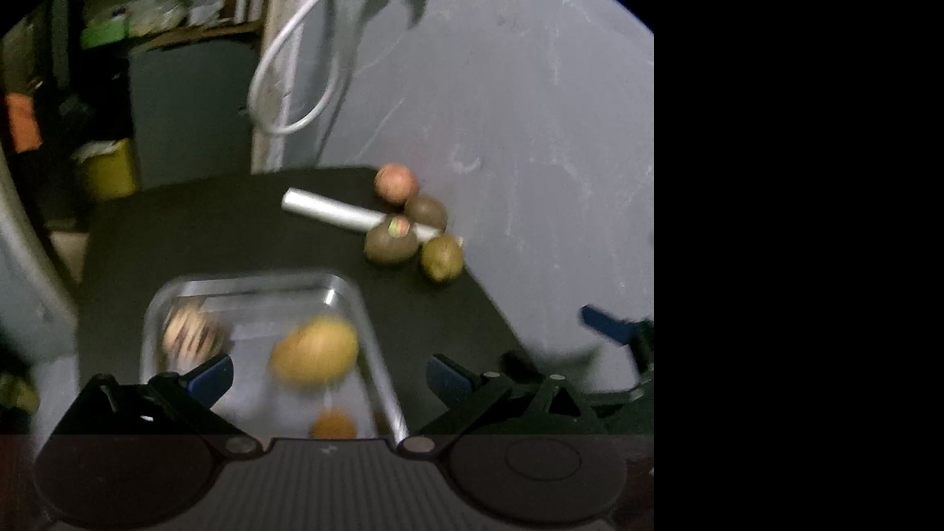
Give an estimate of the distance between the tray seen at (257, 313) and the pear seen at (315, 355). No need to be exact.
Somewhere around 0.08 meters.

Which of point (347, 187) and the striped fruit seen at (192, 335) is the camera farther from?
Point (347, 187), by depth.

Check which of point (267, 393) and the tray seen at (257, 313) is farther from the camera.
The tray seen at (257, 313) lies farther out.

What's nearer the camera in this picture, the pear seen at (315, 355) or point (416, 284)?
That's the pear seen at (315, 355).

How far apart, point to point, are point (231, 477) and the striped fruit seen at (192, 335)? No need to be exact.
approx 0.19 meters

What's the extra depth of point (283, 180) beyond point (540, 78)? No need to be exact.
About 0.19 meters further away.

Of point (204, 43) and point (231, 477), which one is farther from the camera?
Point (204, 43), it's more distant.

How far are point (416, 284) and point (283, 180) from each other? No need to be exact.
Somewhere around 0.22 meters.

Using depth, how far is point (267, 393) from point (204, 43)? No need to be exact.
Just about 0.95 meters.

